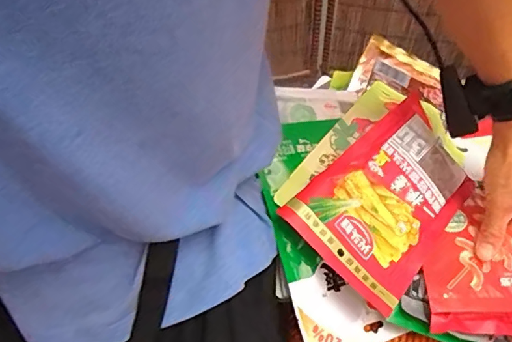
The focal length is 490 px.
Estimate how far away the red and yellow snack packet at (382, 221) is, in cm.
51.0
